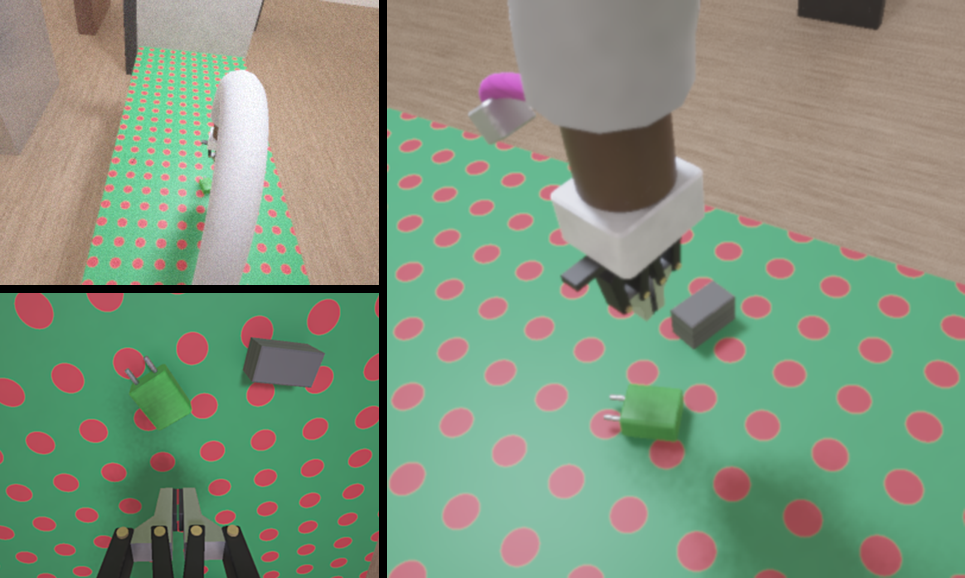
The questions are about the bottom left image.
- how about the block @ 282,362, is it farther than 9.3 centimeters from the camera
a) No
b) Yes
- b)
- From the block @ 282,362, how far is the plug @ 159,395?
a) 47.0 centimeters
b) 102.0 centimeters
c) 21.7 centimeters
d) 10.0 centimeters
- d)
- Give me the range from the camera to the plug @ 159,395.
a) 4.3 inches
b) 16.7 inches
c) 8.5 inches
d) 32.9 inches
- c)
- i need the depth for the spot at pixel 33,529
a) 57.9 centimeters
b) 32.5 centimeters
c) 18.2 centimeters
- b)
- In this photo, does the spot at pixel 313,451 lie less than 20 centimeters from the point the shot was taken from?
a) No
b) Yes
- a)
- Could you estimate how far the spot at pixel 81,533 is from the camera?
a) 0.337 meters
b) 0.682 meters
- a)
